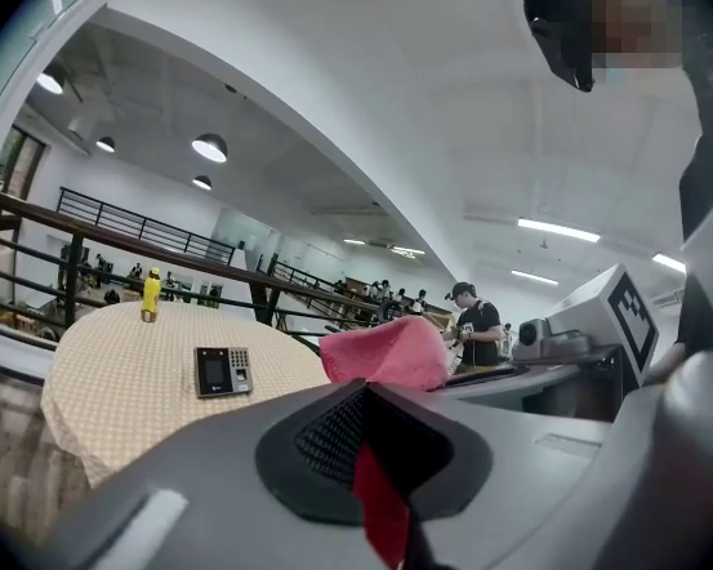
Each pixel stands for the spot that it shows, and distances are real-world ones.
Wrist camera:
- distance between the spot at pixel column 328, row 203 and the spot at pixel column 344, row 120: 19.5 ft
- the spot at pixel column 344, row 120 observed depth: 5.3 ft
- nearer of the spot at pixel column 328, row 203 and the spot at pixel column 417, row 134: The spot at pixel column 417, row 134
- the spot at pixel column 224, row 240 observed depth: 22.6 ft
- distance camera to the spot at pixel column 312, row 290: 6.2 ft
